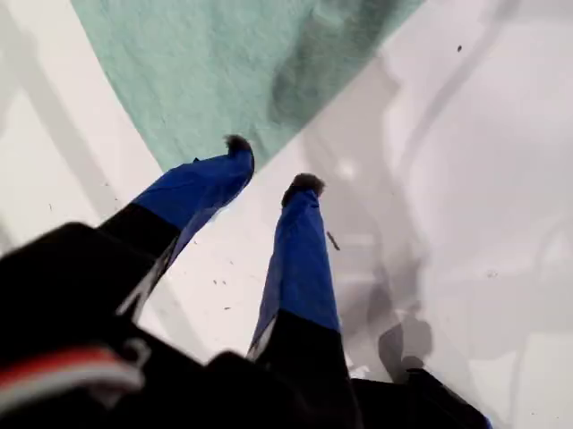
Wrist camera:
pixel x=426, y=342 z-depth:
31.8 centimeters
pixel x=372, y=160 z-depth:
27.5 centimeters
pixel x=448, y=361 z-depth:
31.8 centimeters
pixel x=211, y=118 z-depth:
29.7 centimeters
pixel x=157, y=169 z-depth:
33.3 centimeters
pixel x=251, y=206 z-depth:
31.6 centimeters
